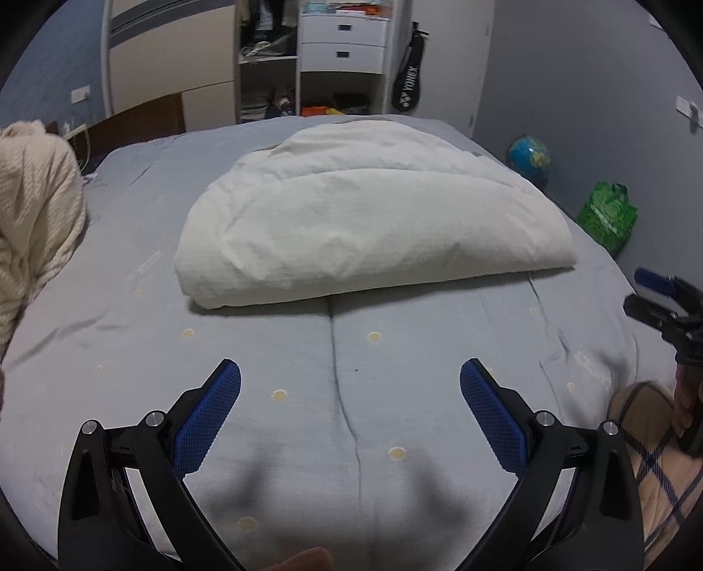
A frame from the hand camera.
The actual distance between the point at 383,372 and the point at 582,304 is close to 32.0 cm.
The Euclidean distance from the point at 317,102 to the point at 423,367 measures 201.0 cm.
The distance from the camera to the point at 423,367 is 22.8 cm.
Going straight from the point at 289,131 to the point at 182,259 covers 68.1 cm.
